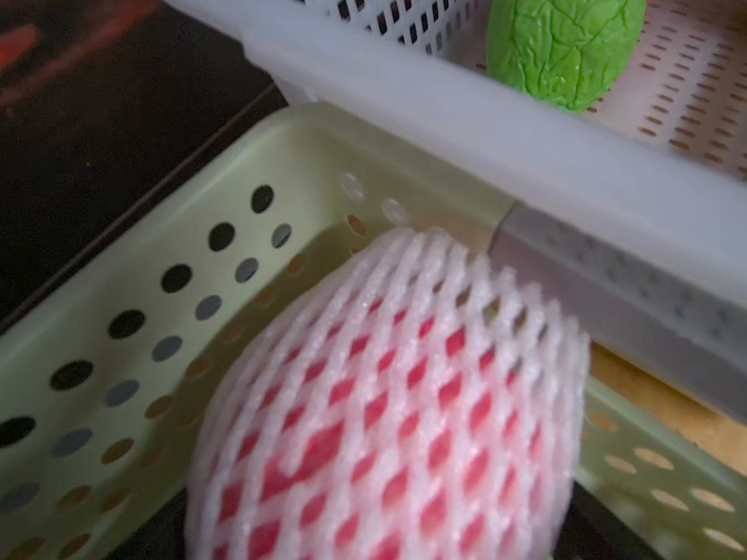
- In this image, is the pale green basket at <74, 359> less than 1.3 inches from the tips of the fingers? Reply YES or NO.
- NO.
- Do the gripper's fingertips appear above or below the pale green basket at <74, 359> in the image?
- Below.
